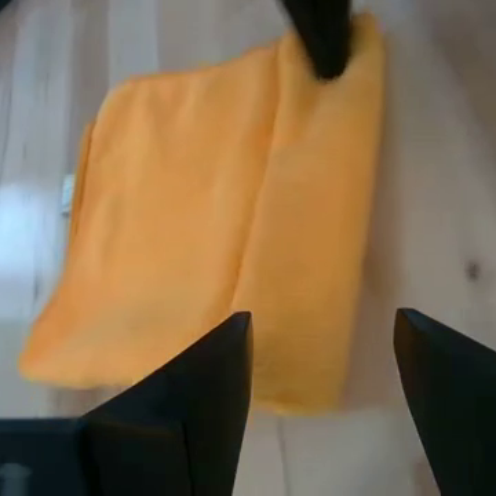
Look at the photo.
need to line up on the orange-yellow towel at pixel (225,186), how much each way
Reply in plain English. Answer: It needs 0.034 m left and 0.016 m up.
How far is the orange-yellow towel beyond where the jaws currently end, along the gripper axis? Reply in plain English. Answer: 0.096 m more.
